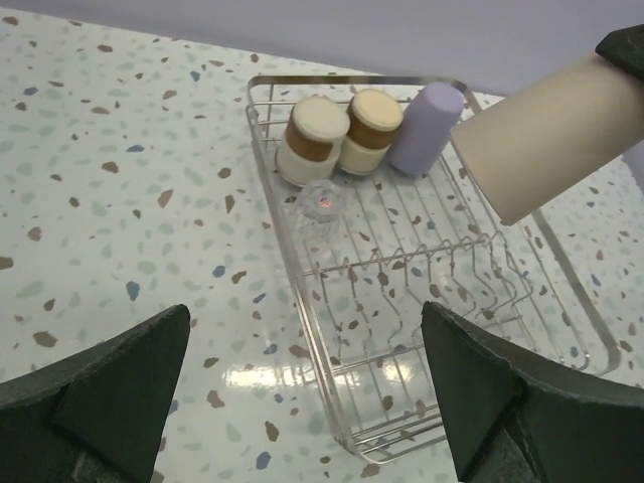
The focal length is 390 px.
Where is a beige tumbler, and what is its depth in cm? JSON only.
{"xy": [533, 145], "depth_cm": 24.5}
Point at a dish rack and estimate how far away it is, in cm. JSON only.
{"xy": [421, 238], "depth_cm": 53.5}
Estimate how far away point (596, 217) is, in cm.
65.9
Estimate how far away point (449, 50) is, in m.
0.655
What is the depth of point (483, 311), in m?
0.509
